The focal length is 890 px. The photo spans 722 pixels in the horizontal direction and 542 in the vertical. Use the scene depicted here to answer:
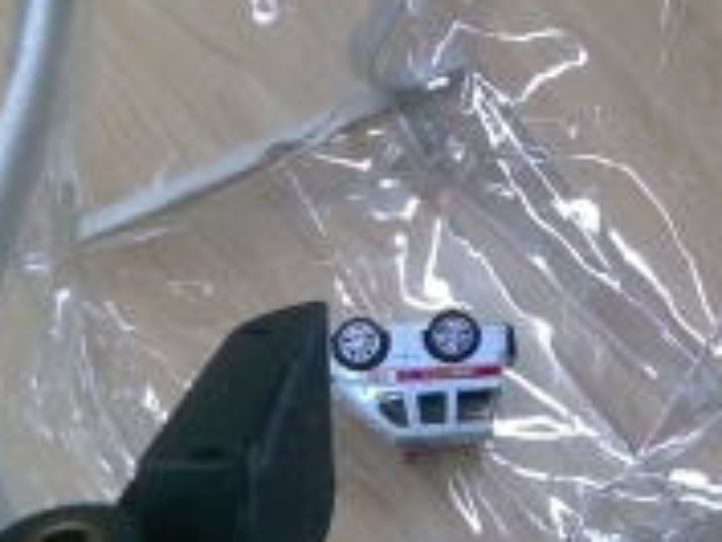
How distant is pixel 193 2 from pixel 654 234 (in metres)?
0.215

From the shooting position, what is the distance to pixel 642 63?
38.1cm

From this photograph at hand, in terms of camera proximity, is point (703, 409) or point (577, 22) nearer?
point (703, 409)

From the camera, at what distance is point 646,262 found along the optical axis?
13.04 inches

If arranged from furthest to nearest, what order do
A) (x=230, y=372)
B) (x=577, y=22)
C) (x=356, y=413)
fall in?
(x=577, y=22) → (x=356, y=413) → (x=230, y=372)

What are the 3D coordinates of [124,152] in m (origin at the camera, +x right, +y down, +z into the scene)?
(-0.087, -0.044, 0.350)

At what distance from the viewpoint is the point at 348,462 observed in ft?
0.958

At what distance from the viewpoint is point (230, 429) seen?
2.98 inches

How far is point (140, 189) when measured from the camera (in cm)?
34.2

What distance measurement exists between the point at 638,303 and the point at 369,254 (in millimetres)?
102

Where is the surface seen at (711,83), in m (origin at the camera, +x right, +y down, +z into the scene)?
(0.155, -0.083, 0.378)

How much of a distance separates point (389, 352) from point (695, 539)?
0.398ft

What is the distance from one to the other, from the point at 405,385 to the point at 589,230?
0.118m

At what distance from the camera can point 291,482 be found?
0.083 metres

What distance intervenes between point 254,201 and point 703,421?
0.182 m

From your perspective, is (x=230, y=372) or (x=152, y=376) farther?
(x=152, y=376)

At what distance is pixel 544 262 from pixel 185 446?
0.271m

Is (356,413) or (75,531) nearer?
(75,531)

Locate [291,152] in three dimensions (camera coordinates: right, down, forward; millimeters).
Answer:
(-25, -45, 350)

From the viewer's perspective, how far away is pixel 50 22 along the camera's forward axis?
11.2 centimetres

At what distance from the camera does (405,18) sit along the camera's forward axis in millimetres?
335

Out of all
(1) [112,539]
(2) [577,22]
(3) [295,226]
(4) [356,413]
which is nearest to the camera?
(1) [112,539]

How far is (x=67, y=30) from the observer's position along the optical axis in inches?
4.50
